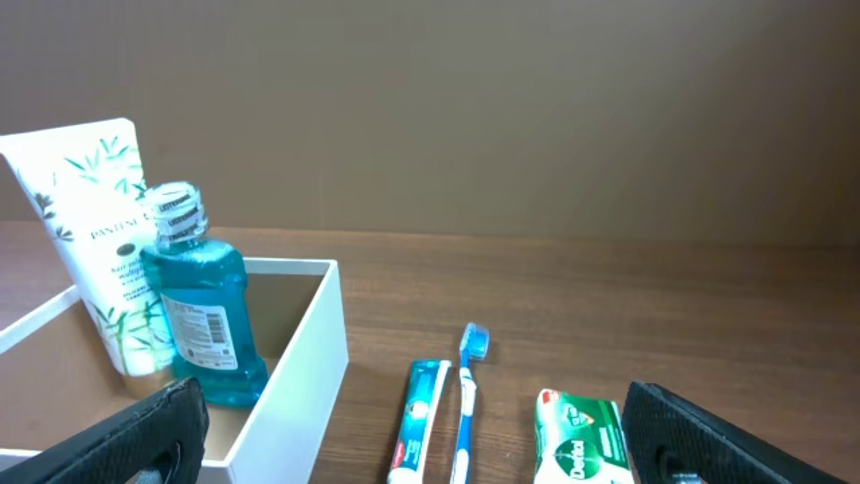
Query: Trimming one side off the image so that the blue Listerine mouthwash bottle at pixel [192, 262] is cut out, which side goes, the left or right?
Result: left
Query: Suppose the white Pantene tube gets bumped leftward in the photo. Does that move it toward the centre?
Result: no
Query: If the gripper swept sideways toward the white Pantene tube, which of its sides, left or right, would the gripper reach first, as seen from the camera?
Result: right
